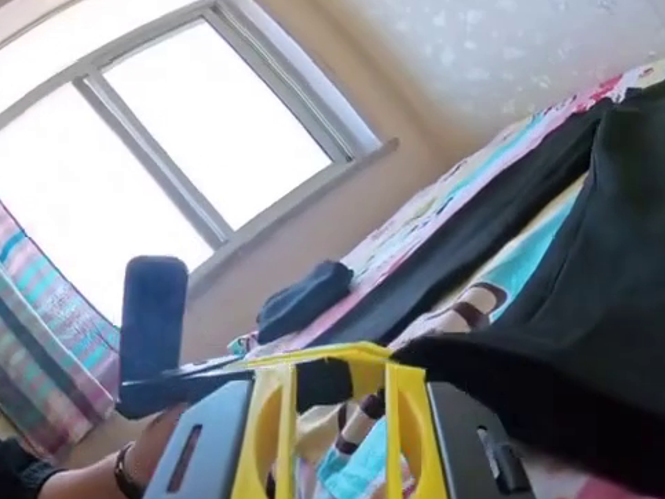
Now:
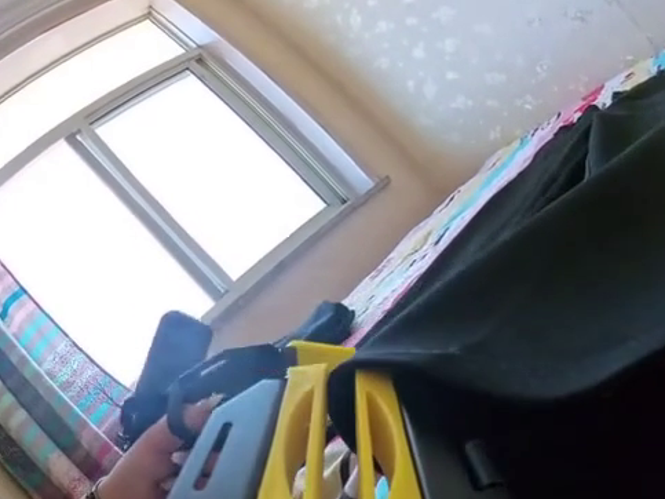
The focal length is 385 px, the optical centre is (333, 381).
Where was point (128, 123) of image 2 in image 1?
[137, 68]
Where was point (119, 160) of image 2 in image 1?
[126, 106]
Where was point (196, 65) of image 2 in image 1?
[211, 13]
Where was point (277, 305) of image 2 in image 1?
[276, 259]
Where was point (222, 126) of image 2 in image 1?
[233, 76]
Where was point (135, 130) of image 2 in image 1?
[143, 76]
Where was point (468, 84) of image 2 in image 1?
[486, 57]
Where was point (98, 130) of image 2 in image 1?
[106, 74]
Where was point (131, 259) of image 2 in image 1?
[133, 205]
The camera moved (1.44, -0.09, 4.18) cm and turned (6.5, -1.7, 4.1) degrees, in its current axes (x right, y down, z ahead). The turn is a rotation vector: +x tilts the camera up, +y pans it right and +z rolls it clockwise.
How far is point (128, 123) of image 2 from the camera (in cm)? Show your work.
Match in image 1: (137, 68)
Lens distortion: too large to triangulate
Depth ~ 167.2 cm
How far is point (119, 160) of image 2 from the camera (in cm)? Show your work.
Match in image 1: (126, 106)
Lens distortion: too large to triangulate
Depth ~ 161.9 cm
